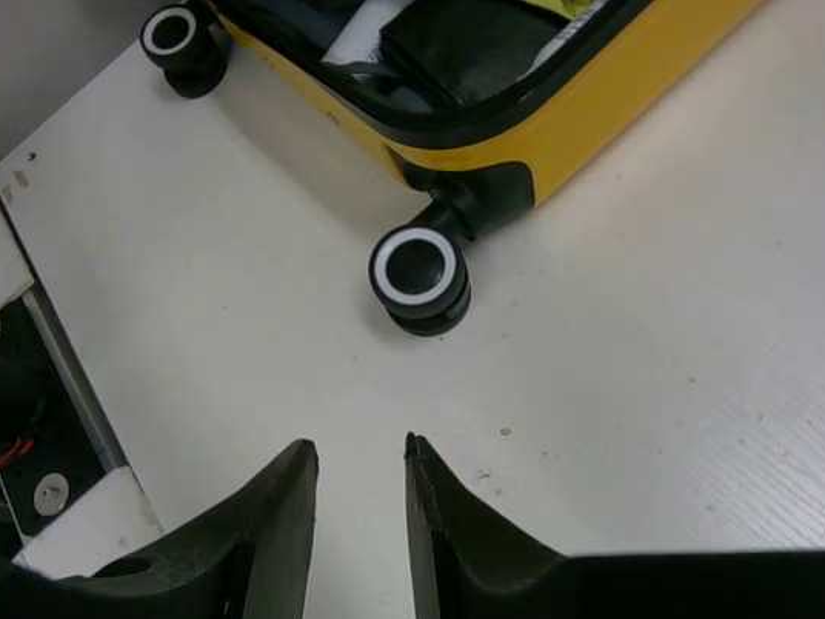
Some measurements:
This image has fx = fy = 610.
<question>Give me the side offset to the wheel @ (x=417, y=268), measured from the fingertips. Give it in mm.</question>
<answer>right by 26 millimetres</answer>
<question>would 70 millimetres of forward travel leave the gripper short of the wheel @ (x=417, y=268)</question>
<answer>yes</answer>
